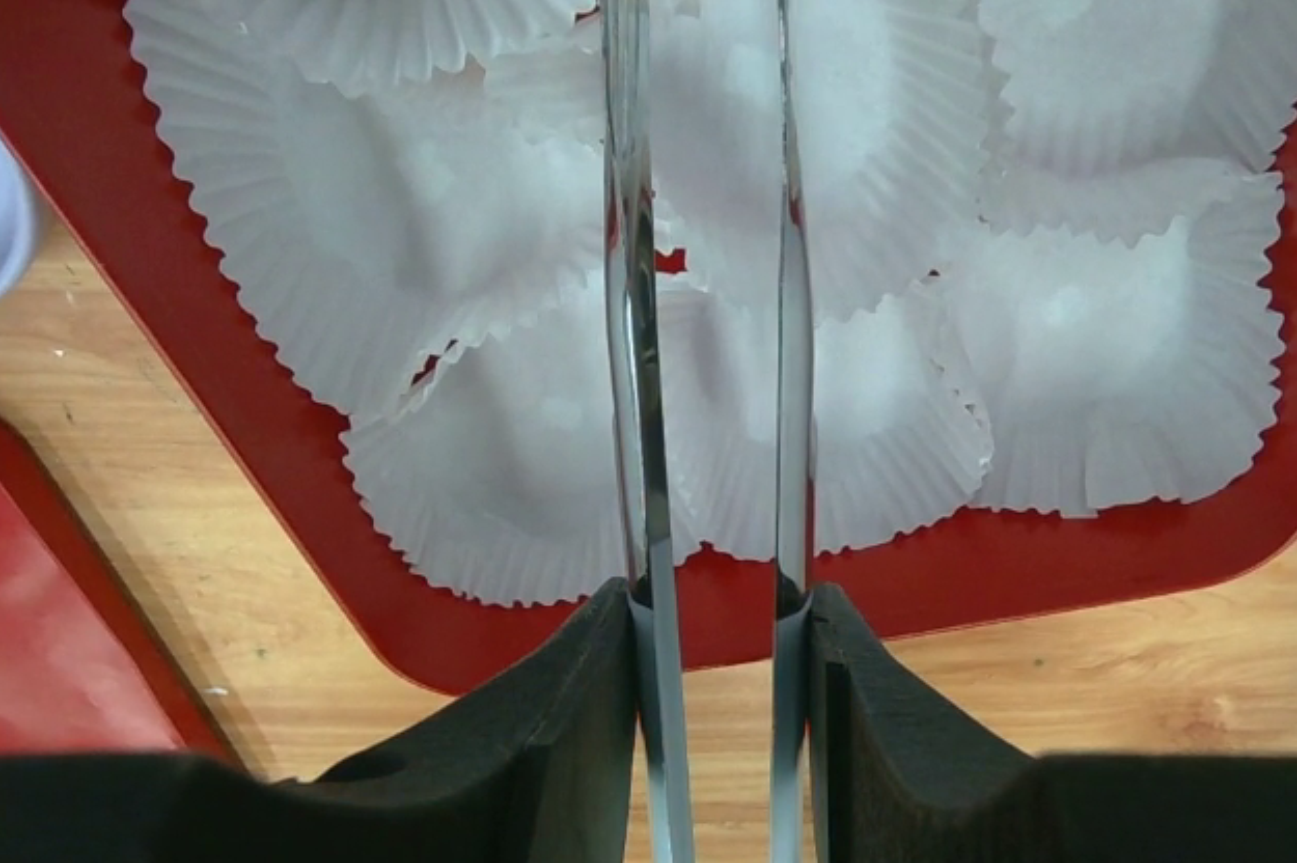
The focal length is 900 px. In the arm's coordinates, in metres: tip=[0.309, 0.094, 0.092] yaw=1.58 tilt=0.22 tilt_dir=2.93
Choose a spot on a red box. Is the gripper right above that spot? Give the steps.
Red box: at (1136, 544)
Spot straight below the gripper: (722, 414)
Offset right in the image ≈ 0.086 m
Offset up in the image ≈ -0.018 m
Image right, in the arm's axes = (cos(yaw), sin(yaw)) = (cos(1.58), sin(1.58)) = (-0.009, 1.000)
Image up, in the arm's axes = (-sin(yaw), cos(yaw)) = (-1.000, -0.009)
Move = offset right · image right + offset up · image up = 0.086 · (-0.009, 1.000) + (-0.018) · (-1.000, -0.009) = (0.017, 0.086) m
Target = tip + move = (0.309, 0.094) + (0.017, 0.086) = (0.326, 0.180) m
Length of the move = √(0.017² + 0.086²) = 0.088 m
Lined up (within 0.02 m)? 0.088 ≥ 0.02, so no
